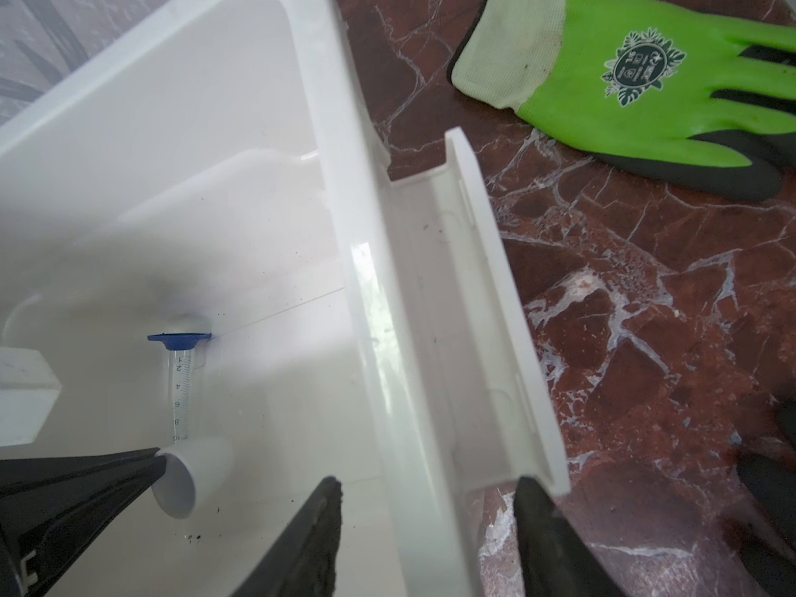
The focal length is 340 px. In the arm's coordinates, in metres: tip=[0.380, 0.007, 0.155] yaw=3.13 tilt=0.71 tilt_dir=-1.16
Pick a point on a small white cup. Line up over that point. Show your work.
Small white cup: at (198, 458)
Where the gripper would land: (490, 415)
Offset right in the picture ≈ -0.187 m
Offset up in the picture ≈ -0.026 m
Picture right, in the arm's axes = (cos(yaw), sin(yaw)) = (cos(3.13), sin(3.13)) = (-1.000, 0.012)
Picture up, in the arm's axes = (-sin(yaw), cos(yaw)) = (-0.012, -1.000)
Move = offset right × picture right + offset up × picture up = -0.187 × (-1.000, 0.012) + (-0.026) × (-0.012, -1.000) = (0.187, 0.024) m
New position = tip + move = (0.380, 0.007) + (0.187, 0.024) = (0.567, 0.031) m
Distance to move = √(0.187² + 0.024²) = 0.189 m
Lined up before moving (within 0.02 m)? 0.189 ≥ 0.02, so no
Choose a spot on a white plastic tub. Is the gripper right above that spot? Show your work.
White plastic tub: at (184, 191)
Where the gripper would land: (490, 415)
Offset right in the picture ≈ -0.136 m
Offset up in the picture ≈ 0.116 m
Picture right, in the arm's axes = (cos(yaw), sin(yaw)) = (cos(3.13), sin(3.13)) = (-1.000, 0.012)
Picture up, in the arm's axes = (-sin(yaw), cos(yaw)) = (-0.012, -1.000)
Move = offset right × picture right + offset up × picture up = -0.136 × (-1.000, 0.012) + 0.116 × (-0.012, -1.000) = (0.135, -0.118) m
New position = tip + move = (0.380, 0.007) + (0.135, -0.118) = (0.515, -0.111) m
Distance to move = √(0.135² + (-0.118)²) = 0.179 m
Lined up (within 0.02 m)? 0.179 ≥ 0.02, so no
